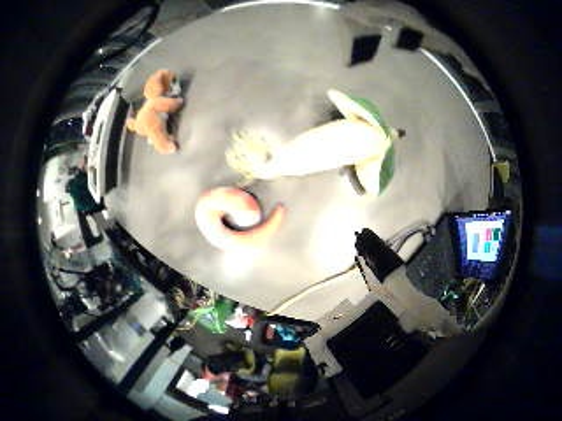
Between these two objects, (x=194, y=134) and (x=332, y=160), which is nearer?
(x=332, y=160)

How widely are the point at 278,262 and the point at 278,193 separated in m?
0.137

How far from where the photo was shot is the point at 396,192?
0.193 metres

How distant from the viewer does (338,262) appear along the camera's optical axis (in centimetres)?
23.8

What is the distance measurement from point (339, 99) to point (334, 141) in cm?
6.0

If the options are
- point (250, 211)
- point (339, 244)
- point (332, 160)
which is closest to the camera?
point (332, 160)

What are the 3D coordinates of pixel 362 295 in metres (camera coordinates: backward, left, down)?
(-0.248, -0.204, 0.215)

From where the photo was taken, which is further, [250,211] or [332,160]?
[250,211]

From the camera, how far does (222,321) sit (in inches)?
34.37

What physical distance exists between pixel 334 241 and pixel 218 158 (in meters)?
0.266

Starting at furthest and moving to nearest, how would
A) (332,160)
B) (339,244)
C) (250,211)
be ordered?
(339,244), (250,211), (332,160)

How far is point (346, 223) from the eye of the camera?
8.66 inches

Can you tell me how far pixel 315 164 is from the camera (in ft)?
0.536

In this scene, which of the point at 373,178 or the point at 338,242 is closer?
the point at 373,178

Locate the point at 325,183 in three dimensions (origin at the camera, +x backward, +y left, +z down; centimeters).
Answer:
(-21.1, -7.8, -4.1)

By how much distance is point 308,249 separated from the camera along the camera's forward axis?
24.0 centimetres

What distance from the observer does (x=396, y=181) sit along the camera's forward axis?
18.9 centimetres

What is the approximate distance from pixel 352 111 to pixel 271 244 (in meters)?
0.249

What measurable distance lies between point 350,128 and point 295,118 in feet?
0.328

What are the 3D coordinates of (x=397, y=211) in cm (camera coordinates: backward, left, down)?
(-20.0, -23.0, 0.7)

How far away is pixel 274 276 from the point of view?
263 millimetres

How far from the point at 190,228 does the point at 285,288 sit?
0.841 feet

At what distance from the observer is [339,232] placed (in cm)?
22.5
